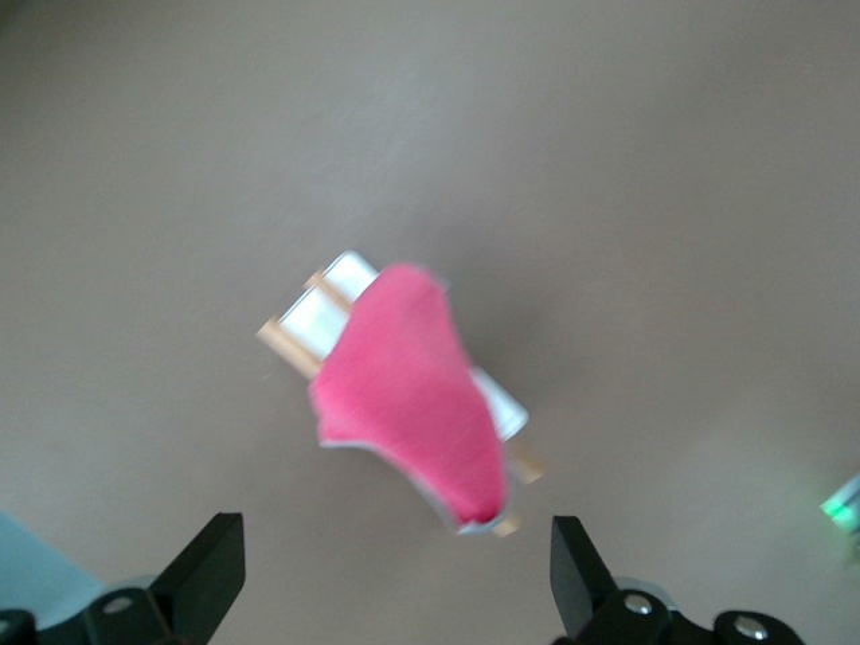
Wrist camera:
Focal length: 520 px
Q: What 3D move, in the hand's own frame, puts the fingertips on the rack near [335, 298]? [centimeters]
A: Left by 8.6 centimeters; up by 6.1 centimeters; forward by 34.4 centimeters
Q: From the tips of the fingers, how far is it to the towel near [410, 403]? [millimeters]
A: Approx. 183 millimeters
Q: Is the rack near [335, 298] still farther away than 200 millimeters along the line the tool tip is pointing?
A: Yes
